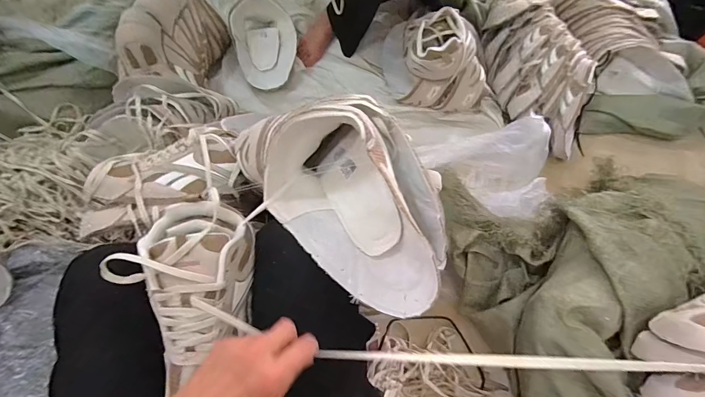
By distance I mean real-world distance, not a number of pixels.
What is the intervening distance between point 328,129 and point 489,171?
0.583m

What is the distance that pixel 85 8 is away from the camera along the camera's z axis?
32.65 inches

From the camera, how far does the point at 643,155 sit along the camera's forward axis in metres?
0.976

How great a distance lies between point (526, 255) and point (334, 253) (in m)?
0.511

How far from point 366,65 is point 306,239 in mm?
800

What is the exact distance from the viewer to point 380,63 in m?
1.066

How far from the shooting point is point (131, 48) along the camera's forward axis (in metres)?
0.801

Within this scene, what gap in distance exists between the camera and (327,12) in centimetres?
105.0

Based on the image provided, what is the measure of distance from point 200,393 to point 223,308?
4.44 inches

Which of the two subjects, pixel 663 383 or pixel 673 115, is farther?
pixel 673 115

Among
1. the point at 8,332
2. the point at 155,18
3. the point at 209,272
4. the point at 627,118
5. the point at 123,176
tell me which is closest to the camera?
the point at 209,272

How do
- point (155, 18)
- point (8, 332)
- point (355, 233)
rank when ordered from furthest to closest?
point (155, 18) > point (8, 332) > point (355, 233)

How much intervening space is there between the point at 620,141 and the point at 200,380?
1165mm

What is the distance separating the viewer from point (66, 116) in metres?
0.832

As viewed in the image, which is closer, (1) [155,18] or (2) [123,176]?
(2) [123,176]

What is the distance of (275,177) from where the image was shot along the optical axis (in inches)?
16.41

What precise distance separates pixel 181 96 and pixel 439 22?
23.69 inches

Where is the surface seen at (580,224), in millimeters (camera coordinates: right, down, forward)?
(442, 51, 683)

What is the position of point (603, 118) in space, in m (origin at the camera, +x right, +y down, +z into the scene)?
(0.681, -0.216, 0.952)

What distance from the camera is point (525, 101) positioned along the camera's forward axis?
896 mm

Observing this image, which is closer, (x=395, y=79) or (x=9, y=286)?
(x=9, y=286)

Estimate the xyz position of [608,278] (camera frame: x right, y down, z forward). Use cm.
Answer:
(42.6, 13.3, 58.4)

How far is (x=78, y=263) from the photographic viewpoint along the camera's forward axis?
402 mm
